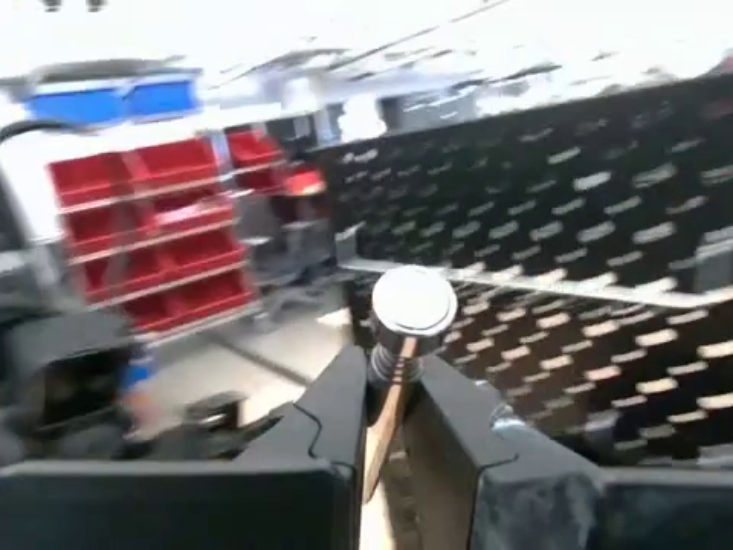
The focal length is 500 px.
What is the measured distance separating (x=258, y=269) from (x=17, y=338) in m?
3.878

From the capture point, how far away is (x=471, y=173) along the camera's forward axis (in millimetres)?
288

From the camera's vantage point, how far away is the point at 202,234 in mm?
3531

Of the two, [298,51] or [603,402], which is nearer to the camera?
[603,402]

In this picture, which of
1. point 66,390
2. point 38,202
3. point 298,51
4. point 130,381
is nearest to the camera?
point 66,390

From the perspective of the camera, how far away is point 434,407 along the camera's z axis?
0.076 m

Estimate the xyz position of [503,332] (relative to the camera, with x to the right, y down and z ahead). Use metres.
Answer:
(0.083, 0.035, 0.308)

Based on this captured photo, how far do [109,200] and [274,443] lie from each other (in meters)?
3.550

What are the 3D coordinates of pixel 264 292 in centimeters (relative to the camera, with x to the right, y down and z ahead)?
(-85.1, 14.6, 407.0)

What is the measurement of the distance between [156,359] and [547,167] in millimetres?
3603

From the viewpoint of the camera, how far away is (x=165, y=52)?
3.667 m

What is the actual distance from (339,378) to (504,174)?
8.52 inches

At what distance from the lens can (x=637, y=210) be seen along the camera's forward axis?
0.754 ft

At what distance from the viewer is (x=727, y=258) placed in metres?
0.210

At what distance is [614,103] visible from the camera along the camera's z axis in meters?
0.224

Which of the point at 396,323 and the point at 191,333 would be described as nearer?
the point at 396,323

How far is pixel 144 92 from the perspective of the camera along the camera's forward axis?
10.516 feet

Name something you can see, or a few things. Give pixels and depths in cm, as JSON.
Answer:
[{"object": "ratchet", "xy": [406, 312], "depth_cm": 7.6}]
